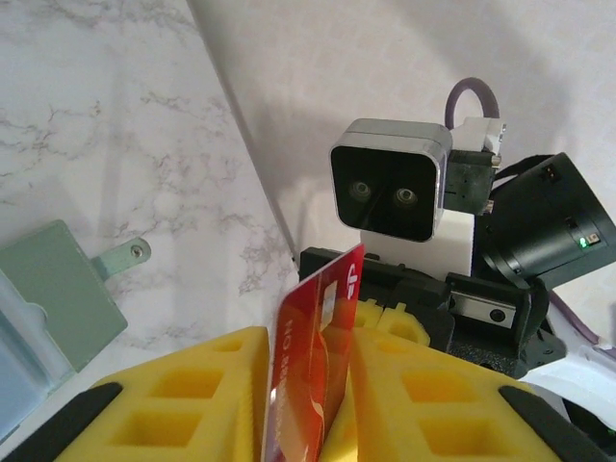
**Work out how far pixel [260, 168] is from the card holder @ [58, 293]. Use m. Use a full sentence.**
The vector from pixel [260, 168] to the card holder @ [58, 293] has a length of 0.480 m.

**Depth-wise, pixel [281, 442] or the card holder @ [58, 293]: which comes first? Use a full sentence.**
Between pixel [281, 442] and the card holder @ [58, 293], the one more in the foreground is pixel [281, 442].

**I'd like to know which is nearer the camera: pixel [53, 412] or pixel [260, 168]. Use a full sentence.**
Weighing pixel [53, 412] against pixel [260, 168] for camera distance, the nearer is pixel [53, 412].

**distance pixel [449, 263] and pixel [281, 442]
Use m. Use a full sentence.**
In the real scene, pixel [449, 263] and pixel [281, 442] are separated by 0.124 m, point to point.

